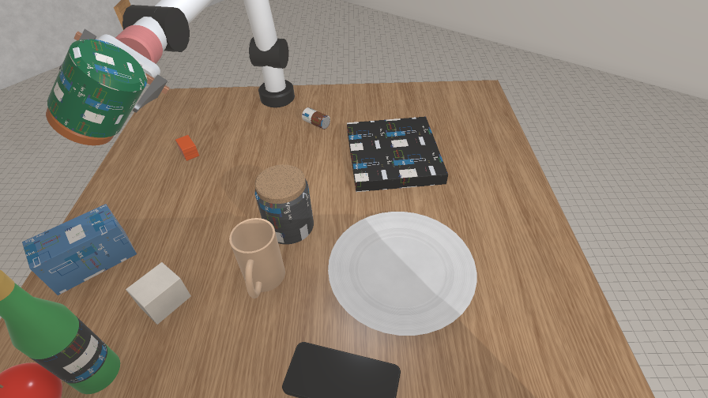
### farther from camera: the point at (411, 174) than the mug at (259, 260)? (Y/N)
Y

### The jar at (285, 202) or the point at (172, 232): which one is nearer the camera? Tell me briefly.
The jar at (285, 202), it seems.

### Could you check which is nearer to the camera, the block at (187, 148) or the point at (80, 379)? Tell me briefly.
The point at (80, 379) sits closer.

